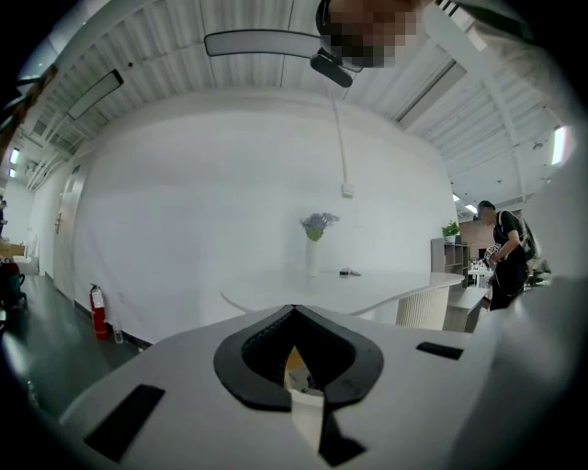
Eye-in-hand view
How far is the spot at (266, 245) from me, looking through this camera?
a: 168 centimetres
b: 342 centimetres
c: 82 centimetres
c
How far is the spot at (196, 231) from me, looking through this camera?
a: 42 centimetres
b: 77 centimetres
b
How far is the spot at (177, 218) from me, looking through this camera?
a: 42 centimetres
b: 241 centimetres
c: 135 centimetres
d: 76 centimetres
d
